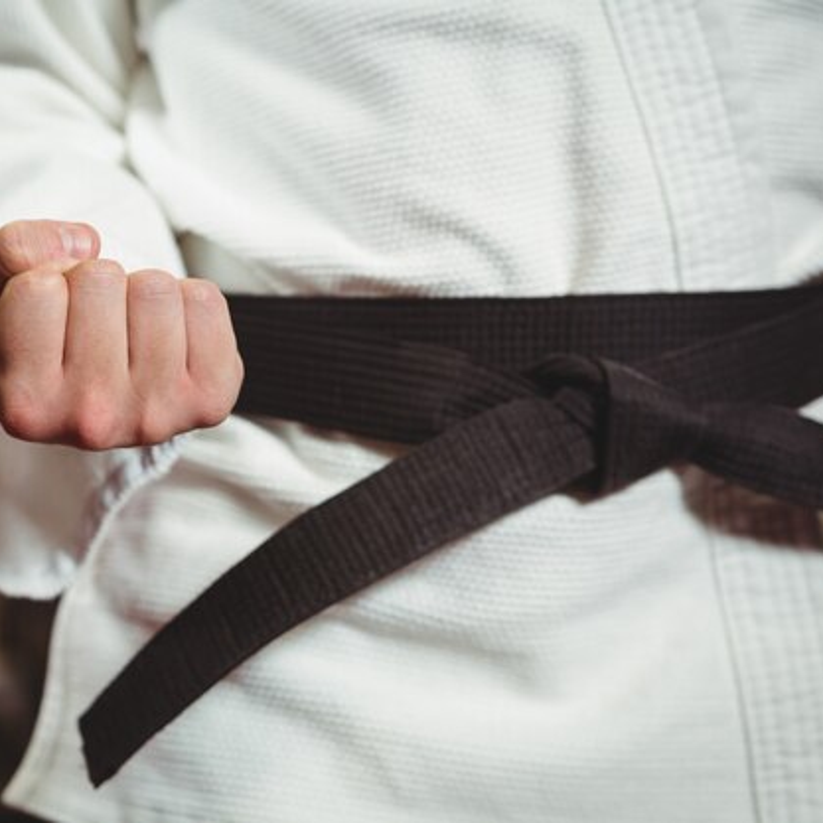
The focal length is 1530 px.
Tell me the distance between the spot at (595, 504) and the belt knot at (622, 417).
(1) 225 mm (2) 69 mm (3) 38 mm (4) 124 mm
(3) 38 mm
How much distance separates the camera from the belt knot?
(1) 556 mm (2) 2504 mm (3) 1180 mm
(1) 556 mm
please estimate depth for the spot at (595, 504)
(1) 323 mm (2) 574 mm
(2) 574 mm
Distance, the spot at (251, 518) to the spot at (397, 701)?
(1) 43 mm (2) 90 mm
(2) 90 mm
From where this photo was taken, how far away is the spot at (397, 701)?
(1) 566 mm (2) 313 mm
(1) 566 mm
